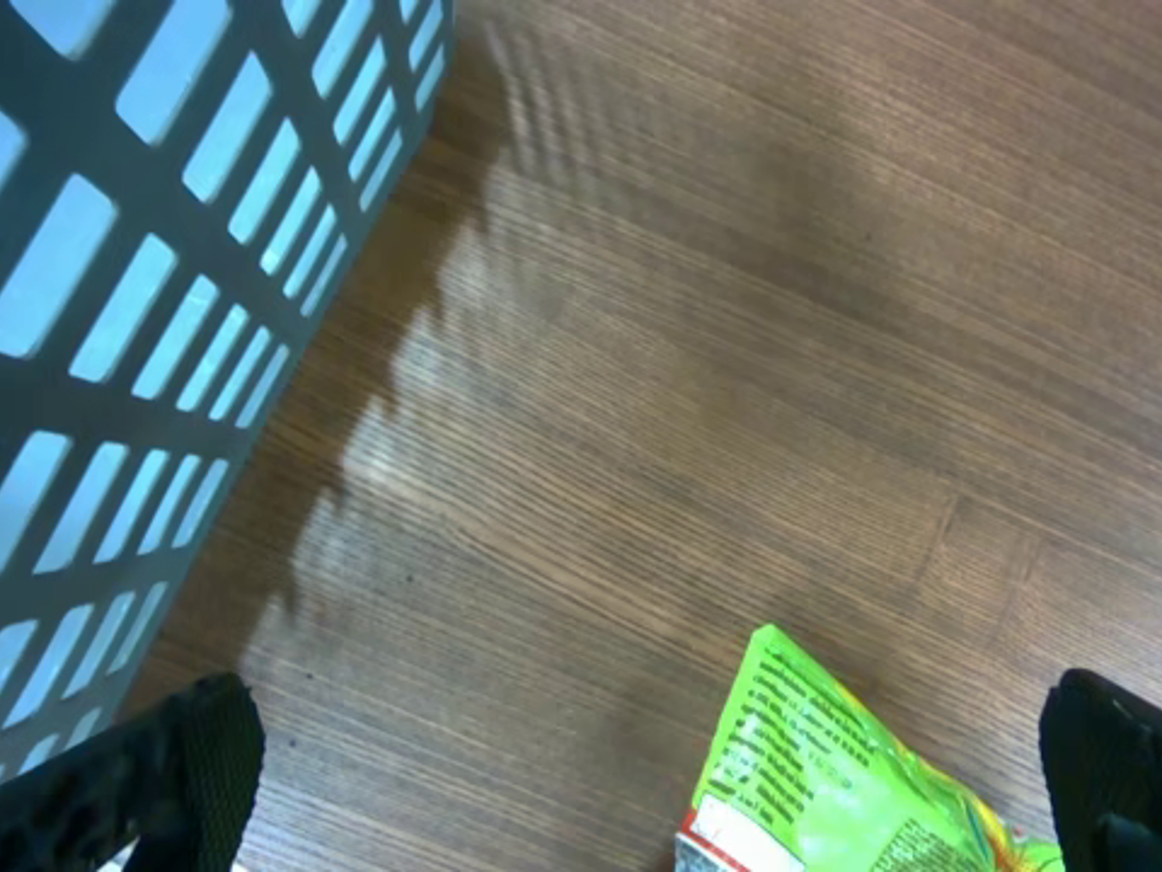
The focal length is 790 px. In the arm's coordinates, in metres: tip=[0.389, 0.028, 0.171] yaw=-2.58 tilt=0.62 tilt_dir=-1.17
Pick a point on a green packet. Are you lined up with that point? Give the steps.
Green packet: at (817, 798)
Going straight down, the gripper lands at: (591, 616)
Offset right in the image ≈ 0.072 m
Offset up in the image ≈ -0.055 m
Image right, in the arm's axes = (cos(yaw), sin(yaw)) = (cos(-2.58), sin(-2.58)) = (-0.846, -0.533)
Image up, in the arm's axes = (-sin(yaw), cos(yaw)) = (0.533, -0.846)
Move = offset right × image right + offset up × image up = 0.072 × (-0.846, -0.533) + (-0.055) × (0.533, -0.846) = (-0.090, 0.008) m
Target = tip + move = (0.389, 0.028) + (-0.090, 0.008) = (0.299, 0.036) m
Length of the move = √((-0.090)² + 0.008²) = 0.090 m
Lined up (within 0.02 m)? 0.090 ≥ 0.02, so no
